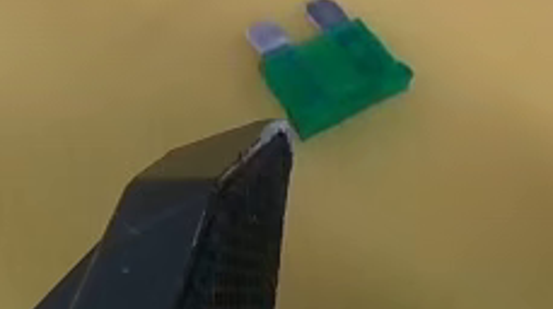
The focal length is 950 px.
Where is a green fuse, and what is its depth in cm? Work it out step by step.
Position in the image: (336, 76)
Endpoints: (268, 89), (376, 35)
Size in pixels = sqrt((376 - 268)^2 + (89 - 35)^2) = 121 px
True size ≈ 1.7 cm
Depth = focal length * true size / size in pixels = 950 * 1.7 / 121 = 13.3 cm
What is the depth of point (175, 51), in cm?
12.5
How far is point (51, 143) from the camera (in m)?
0.11
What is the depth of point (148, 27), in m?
0.12
